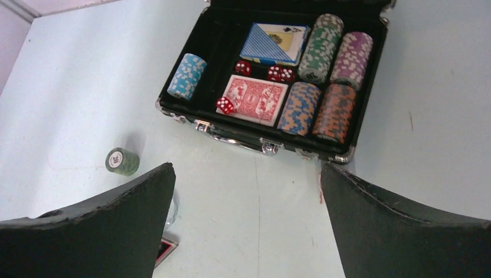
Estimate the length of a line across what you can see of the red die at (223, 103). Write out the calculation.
Physical span ≈ 2.6 cm
Endpoints: (218, 99), (232, 111)
Apparent span = sqrt((232 - 218)^2 + (111 - 99)^2) = 18 px
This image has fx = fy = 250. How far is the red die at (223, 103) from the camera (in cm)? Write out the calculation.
Distance = focal length * physical span / apparent span = 250 * 2.6 / 18 = 36.1 cm
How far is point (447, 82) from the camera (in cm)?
31.2
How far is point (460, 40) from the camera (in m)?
0.32
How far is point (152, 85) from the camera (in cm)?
46.0
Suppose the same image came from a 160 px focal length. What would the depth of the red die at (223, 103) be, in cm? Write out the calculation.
Distance = focal length * physical span / apparent span = 160 * 2.6 / 18 = 23.1 cm
